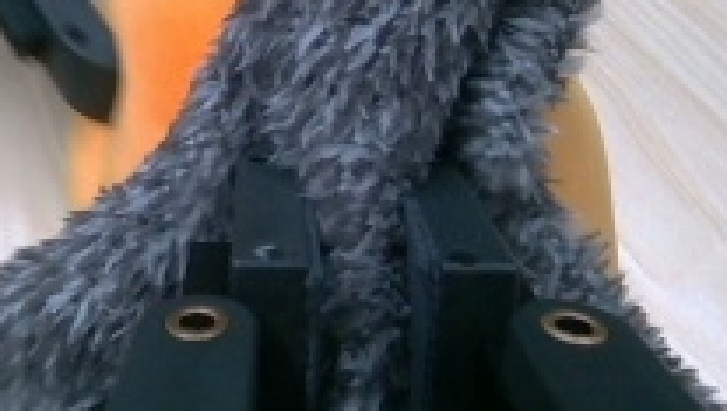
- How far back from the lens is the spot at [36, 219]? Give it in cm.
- It's 23.7 cm away.
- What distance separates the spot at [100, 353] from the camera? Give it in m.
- It's 0.087 m away.
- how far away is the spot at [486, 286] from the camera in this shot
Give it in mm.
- Somewhere near 74 mm.
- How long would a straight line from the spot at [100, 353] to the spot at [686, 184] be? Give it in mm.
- Approximately 212 mm.
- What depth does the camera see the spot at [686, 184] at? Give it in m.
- Looks like 0.253 m.
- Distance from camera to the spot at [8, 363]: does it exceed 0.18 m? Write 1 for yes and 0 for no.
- 0
